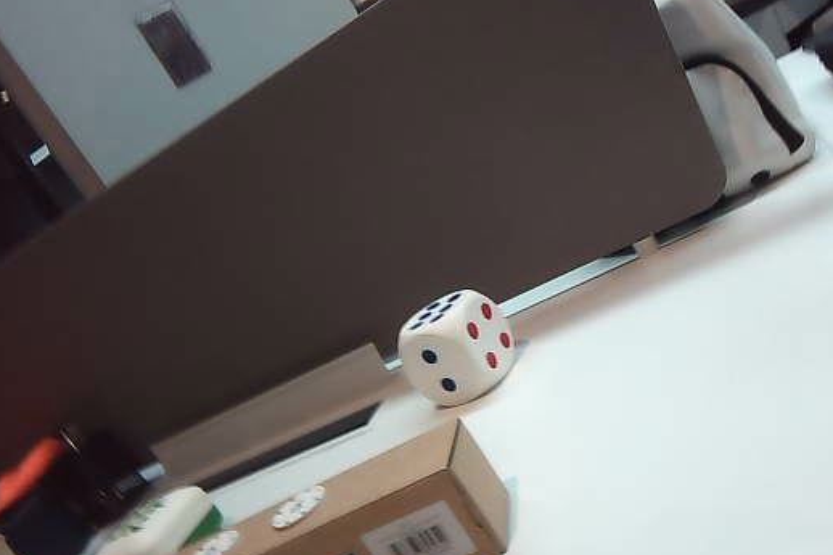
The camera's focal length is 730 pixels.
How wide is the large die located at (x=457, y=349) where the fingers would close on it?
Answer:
approximately 108 mm
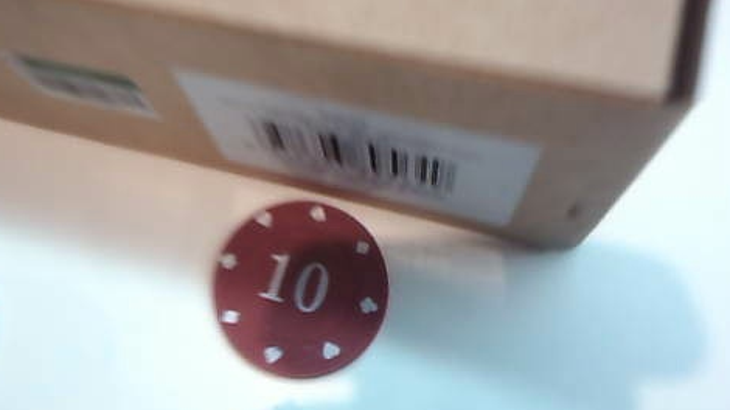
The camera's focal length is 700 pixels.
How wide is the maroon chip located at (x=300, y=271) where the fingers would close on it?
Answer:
approximately 38 mm
